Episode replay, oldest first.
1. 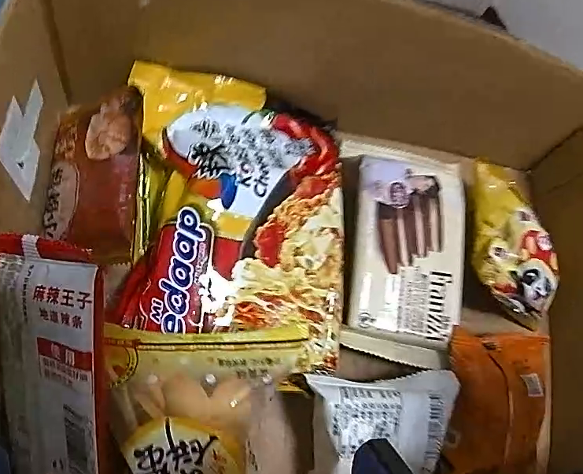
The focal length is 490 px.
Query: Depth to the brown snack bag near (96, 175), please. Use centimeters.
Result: 20.8 centimetres
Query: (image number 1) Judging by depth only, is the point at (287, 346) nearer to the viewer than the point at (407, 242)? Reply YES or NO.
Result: YES
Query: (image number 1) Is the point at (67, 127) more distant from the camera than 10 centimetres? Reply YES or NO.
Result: YES
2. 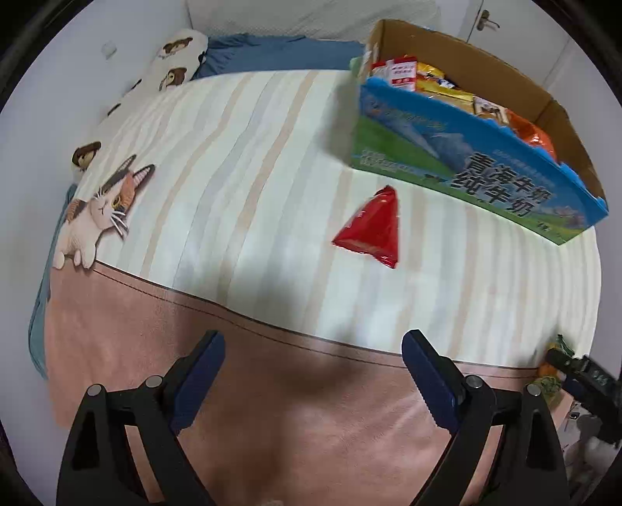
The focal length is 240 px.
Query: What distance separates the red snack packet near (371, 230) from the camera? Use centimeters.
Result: 19.2 centimetres
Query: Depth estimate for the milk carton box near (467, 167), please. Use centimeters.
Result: 18.1 centimetres
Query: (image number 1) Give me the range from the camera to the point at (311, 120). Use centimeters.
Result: 26.4 centimetres
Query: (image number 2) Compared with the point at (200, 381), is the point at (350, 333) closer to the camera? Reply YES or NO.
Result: NO
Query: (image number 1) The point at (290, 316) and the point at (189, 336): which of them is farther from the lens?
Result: the point at (290, 316)
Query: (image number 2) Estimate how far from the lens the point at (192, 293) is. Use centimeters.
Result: 17.6 centimetres
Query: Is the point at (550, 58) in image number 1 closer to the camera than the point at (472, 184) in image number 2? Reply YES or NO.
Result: NO
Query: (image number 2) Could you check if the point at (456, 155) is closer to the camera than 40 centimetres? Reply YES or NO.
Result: YES
